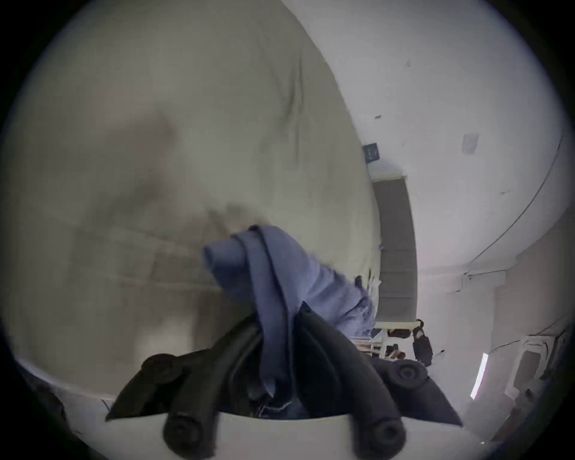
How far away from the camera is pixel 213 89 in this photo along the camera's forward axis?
92mm

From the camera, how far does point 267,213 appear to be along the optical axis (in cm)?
15.0

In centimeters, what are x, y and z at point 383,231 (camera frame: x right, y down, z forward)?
(69.2, 0.4, 111.1)

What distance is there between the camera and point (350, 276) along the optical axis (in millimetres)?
426

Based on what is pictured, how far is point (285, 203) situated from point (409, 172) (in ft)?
5.12

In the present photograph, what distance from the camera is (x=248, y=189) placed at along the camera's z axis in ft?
0.43

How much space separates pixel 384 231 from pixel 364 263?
609mm

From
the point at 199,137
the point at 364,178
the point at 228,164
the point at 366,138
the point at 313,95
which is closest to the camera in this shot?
the point at 199,137

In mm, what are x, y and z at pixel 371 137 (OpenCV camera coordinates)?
(611, -682, 1021)

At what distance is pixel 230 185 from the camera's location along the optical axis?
11.6cm

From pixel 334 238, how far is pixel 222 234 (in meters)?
0.24

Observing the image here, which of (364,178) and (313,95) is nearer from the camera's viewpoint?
(313,95)

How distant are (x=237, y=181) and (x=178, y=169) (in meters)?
0.05

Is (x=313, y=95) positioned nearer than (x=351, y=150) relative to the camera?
Yes

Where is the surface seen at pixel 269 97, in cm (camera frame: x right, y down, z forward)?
(-2.0, -14.9, 15.2)

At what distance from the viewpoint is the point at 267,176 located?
0.15 m

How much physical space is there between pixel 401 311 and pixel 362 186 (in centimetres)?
80.8

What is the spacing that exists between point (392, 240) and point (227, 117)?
4.052ft

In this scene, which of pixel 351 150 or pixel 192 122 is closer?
pixel 192 122

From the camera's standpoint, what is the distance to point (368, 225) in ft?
2.54

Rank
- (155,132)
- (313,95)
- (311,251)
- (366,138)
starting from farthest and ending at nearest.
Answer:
(366,138) > (313,95) > (311,251) > (155,132)

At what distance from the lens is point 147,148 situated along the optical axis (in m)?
0.06

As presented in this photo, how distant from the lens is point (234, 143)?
11.5 centimetres
